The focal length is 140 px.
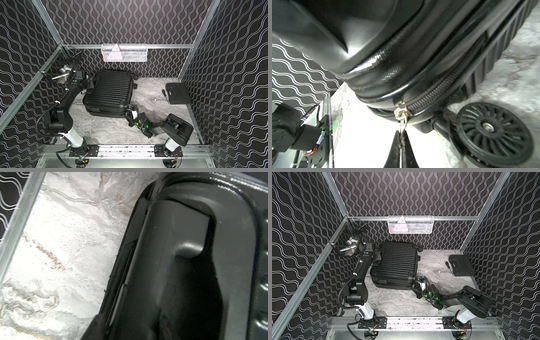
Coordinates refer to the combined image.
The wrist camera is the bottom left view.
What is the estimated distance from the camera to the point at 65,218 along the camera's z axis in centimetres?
27.9

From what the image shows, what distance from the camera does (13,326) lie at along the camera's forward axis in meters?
0.249

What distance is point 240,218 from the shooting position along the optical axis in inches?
3.46

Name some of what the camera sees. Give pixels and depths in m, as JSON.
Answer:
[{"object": "black handle", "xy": [185, 254], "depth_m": 0.090}]

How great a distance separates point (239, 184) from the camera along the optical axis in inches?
3.55

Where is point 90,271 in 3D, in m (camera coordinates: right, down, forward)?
(-0.080, 0.026, 0.271)

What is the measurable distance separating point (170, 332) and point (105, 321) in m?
0.039

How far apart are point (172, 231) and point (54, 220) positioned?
266mm

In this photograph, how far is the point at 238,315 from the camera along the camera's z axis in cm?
8.0

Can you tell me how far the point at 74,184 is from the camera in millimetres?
290

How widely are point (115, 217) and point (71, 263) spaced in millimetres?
118

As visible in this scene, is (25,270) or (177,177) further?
(25,270)

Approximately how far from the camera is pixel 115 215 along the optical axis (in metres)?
0.288

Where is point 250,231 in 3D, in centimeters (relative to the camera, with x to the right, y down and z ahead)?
(7.1, -1.4, 8.7)

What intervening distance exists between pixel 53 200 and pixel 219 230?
11.94 inches

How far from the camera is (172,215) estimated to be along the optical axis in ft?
0.286

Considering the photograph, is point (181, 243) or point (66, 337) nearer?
point (181, 243)
